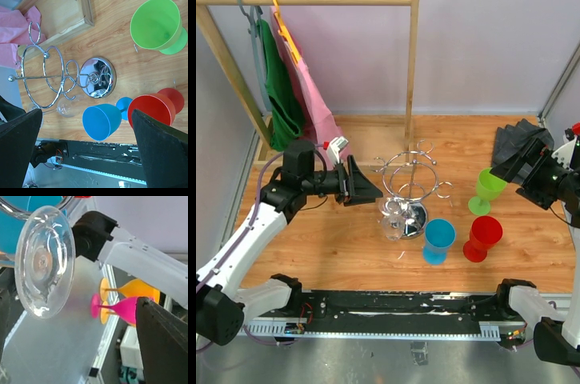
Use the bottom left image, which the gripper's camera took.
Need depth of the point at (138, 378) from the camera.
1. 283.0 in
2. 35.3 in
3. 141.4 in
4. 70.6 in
3.
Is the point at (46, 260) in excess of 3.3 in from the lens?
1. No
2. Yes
2.
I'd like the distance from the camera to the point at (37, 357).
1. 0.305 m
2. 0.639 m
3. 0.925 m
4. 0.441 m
2.
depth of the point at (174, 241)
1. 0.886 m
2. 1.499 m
1.
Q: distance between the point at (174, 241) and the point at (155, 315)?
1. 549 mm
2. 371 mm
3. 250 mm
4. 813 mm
4.
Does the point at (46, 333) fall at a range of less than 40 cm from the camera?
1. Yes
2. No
2.
